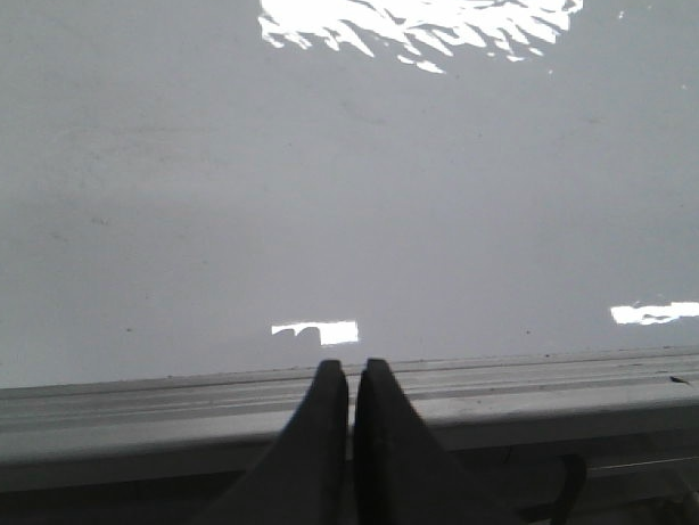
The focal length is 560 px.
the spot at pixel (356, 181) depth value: 0.189 m
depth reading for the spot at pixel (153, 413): 0.166 m
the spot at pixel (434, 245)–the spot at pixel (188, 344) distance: 0.087 m
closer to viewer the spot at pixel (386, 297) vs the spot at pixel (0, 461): the spot at pixel (0, 461)
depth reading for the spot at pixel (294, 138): 0.185 m
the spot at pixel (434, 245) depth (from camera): 0.193 m
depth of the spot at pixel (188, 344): 0.176 m
